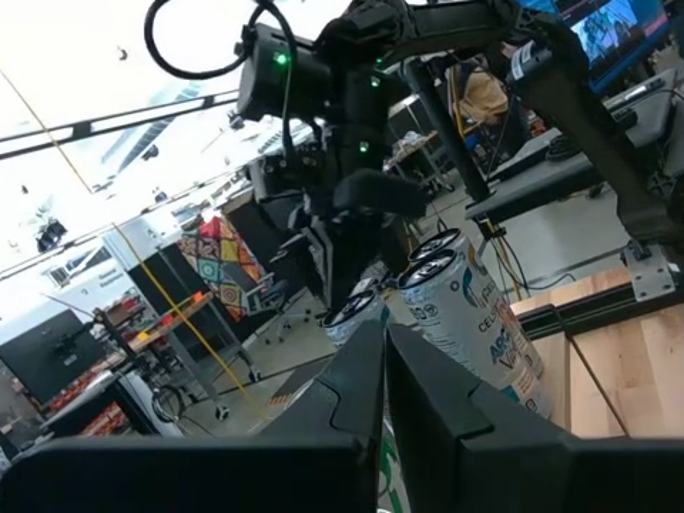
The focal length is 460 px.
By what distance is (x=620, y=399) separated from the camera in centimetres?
54.1

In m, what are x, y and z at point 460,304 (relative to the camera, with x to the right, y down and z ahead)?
(0.088, 0.035, 0.339)

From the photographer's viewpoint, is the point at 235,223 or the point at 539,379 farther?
the point at 235,223

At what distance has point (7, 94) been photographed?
9.682ft

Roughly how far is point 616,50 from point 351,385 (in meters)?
1.29

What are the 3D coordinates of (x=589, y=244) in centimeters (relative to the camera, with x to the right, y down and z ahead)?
(161.5, -7.8, 299.9)

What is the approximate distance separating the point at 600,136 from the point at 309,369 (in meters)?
3.45

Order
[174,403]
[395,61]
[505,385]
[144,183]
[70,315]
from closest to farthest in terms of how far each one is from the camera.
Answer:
[505,385], [395,61], [70,315], [174,403], [144,183]

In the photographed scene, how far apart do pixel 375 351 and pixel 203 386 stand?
13.722ft

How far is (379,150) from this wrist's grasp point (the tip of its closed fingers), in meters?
0.30

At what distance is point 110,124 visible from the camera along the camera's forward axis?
3.06 meters

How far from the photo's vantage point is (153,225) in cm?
483.4

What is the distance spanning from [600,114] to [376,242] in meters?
0.35

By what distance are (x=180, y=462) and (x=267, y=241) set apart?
5246 millimetres

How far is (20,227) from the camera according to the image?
415.4 cm

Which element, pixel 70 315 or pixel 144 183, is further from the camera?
pixel 144 183

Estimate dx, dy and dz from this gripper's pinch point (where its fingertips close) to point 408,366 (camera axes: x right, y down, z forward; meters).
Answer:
(0.002, -0.001, -0.029)

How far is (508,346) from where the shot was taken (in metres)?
0.35

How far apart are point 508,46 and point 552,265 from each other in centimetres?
279.9

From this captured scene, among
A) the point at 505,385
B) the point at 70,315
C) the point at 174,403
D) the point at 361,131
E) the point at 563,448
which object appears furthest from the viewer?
the point at 174,403

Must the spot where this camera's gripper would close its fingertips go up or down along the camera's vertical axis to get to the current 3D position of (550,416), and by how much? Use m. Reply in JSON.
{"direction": "down", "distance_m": 0.109}

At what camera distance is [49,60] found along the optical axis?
3160 mm

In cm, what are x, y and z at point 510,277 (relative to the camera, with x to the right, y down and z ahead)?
(47.7, 5.9, 130.1)

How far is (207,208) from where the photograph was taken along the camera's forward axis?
5.12m

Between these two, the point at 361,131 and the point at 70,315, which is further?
the point at 70,315

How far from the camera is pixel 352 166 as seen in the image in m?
0.38

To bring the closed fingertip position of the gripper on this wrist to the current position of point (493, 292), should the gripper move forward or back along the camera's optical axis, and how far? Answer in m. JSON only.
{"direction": "forward", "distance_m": 0.256}
